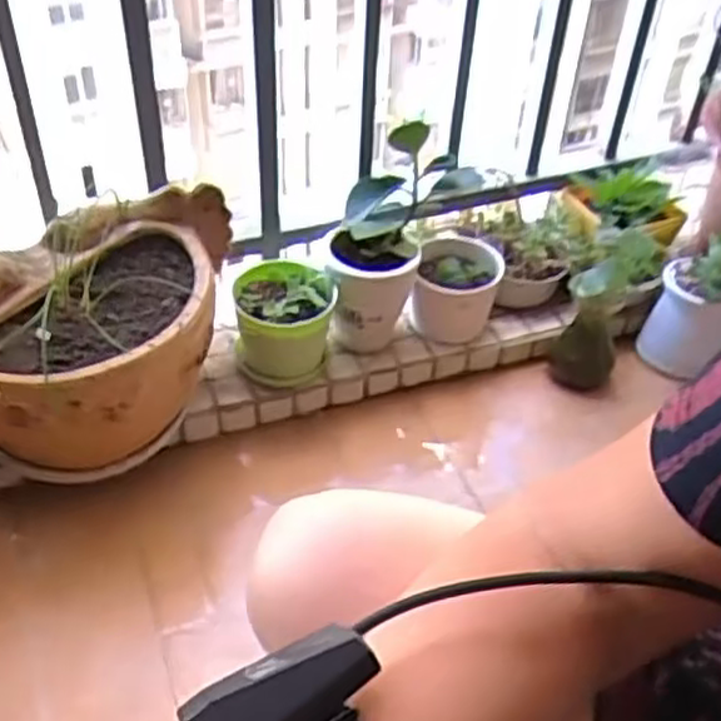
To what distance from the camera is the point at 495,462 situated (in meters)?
1.146

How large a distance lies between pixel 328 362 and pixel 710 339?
0.528 meters

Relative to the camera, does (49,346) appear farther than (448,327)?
No

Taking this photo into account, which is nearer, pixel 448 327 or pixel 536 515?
pixel 536 515

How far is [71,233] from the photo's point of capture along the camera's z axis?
3.121 ft

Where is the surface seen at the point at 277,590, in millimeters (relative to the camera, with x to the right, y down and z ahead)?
(-41, 113, 413)

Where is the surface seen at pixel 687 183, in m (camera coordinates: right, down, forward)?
(0.445, -0.239, 1.247)

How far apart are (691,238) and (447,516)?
929 mm

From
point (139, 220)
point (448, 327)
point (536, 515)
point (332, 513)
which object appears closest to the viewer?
point (536, 515)

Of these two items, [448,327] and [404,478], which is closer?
[404,478]

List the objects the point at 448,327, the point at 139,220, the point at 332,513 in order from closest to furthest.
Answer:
the point at 332,513 → the point at 139,220 → the point at 448,327

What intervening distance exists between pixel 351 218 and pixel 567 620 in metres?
0.819

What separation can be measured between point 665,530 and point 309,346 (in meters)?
0.760

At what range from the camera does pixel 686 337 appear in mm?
1228

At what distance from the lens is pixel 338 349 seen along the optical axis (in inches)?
44.89

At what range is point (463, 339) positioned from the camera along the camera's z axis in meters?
1.215

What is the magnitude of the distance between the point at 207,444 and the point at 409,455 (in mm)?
289

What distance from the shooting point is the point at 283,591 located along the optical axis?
1.351ft

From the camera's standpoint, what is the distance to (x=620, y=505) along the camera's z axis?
336 millimetres

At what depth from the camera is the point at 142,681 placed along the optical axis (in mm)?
831

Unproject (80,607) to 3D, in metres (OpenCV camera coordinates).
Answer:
(-0.306, 0.270, 0.897)

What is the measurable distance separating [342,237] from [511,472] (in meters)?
0.375

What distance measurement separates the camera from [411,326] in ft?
4.022
